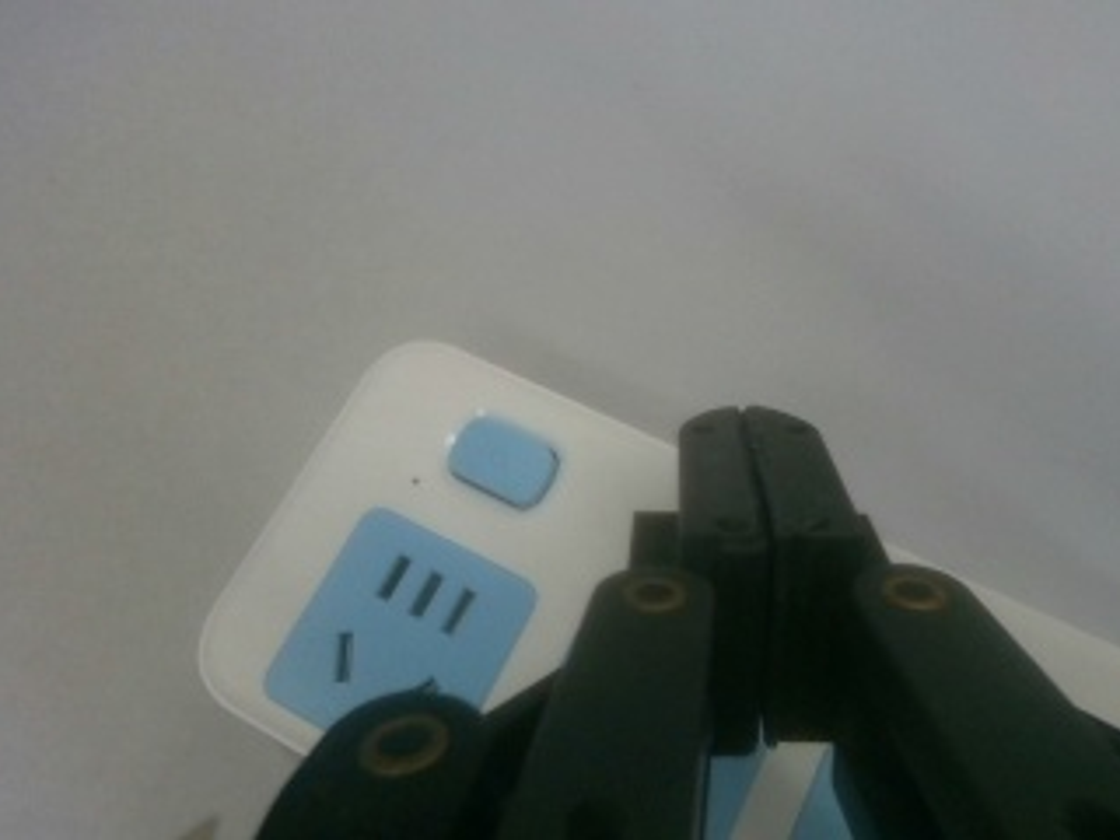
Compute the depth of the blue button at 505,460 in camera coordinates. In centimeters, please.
Around 13.1 centimeters
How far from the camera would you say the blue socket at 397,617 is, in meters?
Around 0.123 meters
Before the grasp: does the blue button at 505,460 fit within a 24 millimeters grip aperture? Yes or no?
Yes
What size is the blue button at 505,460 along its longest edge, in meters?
Around 0.019 meters
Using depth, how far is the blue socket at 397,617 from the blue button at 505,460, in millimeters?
Around 31 millimeters
